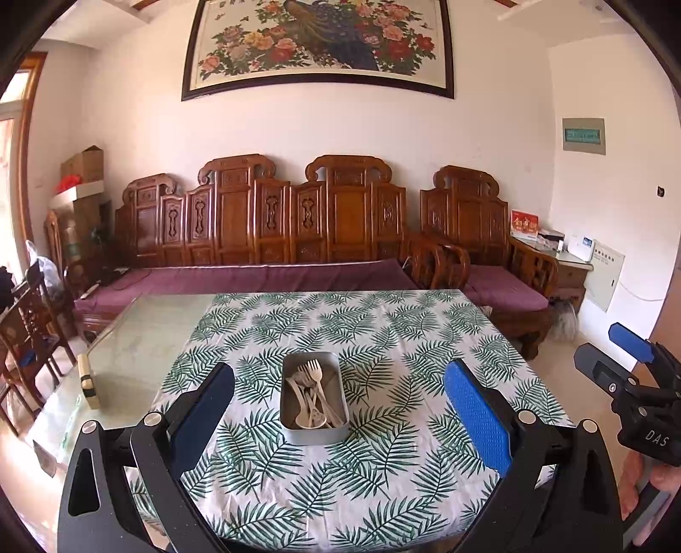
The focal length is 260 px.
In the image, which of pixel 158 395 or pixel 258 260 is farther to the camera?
pixel 258 260

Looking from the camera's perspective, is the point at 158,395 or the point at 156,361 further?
the point at 156,361

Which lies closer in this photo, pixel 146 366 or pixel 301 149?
pixel 146 366

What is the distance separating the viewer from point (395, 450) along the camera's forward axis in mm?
401

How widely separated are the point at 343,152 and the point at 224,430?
60.19 inches

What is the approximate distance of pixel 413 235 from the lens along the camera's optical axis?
55.68 inches

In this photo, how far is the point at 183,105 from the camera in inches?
46.88

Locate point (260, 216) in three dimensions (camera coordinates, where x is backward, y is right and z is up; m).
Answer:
(-1.490, -0.480, 0.443)

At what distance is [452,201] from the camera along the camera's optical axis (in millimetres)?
1527

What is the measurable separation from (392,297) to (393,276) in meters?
0.467

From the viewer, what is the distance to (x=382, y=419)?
1.542ft

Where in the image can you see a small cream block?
(88, 384)

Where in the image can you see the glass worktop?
(140, 335)

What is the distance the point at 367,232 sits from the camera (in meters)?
1.549

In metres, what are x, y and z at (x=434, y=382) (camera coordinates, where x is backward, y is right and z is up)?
(-0.557, 0.220, -0.217)

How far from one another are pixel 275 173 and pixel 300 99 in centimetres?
50.7

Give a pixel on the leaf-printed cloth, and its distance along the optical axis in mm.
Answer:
(383, 340), 708 mm

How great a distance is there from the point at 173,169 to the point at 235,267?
85.3 centimetres

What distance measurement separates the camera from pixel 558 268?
1.082 meters

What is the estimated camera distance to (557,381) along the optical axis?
1.095 meters

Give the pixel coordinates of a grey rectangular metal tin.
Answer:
(313, 434)
